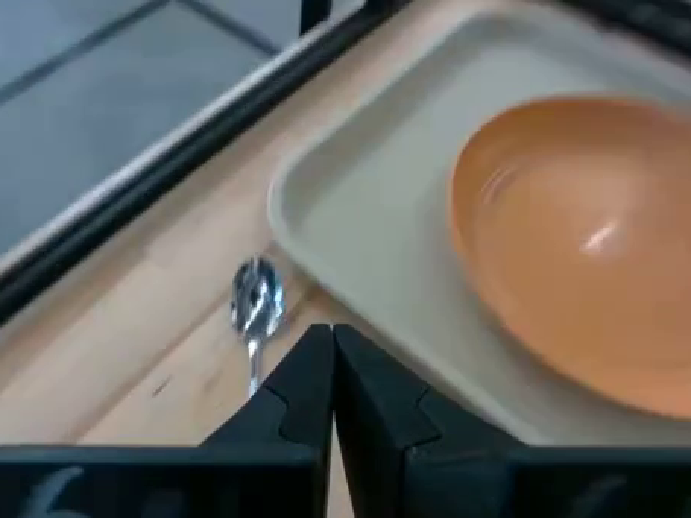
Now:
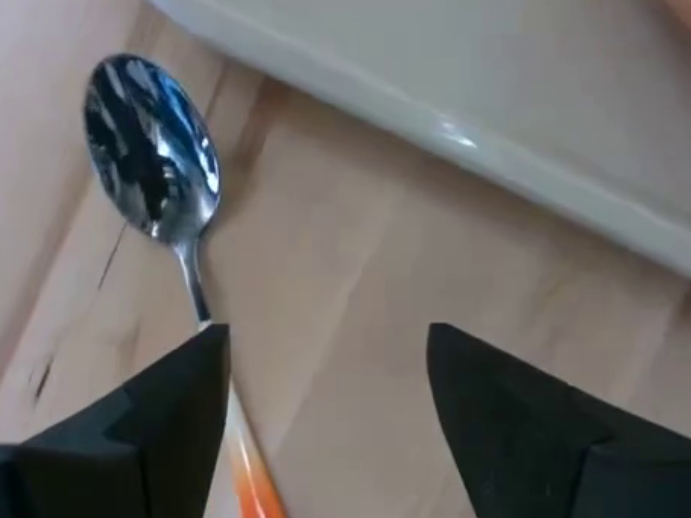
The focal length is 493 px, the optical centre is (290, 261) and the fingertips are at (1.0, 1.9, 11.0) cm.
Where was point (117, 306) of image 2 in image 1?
[211, 363]
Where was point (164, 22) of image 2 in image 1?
[279, 251]
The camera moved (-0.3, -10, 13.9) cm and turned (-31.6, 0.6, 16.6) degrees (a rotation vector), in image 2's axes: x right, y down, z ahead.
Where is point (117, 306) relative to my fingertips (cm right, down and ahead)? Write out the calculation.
Match in image 1: (211, 363)
Lens distortion: small
With the camera's turn undone = (211, 363) rotated by (31.6, -0.6, -16.6) degrees = (196, 107)
Parallax in y = 107 - 306 = -199 px
Pixels from centre = 107 - 261 = -154 px
Depth = (focal length * move down - pixels from centre * move ahead) / parallax = (493 * (-10) - (-154) * 13.9) / (-199) = (-4930 - (-2140.6)) / (-199) = -2789.4 / (-199) = 14.0 cm
Right of the camera = (x - centre x) * depth / focal length = (117 - 290) * 14.0 / 493 = -4.9 cm
Down from the camera = (y - centre y) * depth / focal length = (306 - 261) * 14.0 / 493 = 1.3 cm
Offset = (right, down, depth) - fingertips = (-4.9, 1.3, 14.0) - (1.0, 1.9, 11.0) = (-5.9, -0.6, 3.0) cm
Is that point where the fingertips would close? no
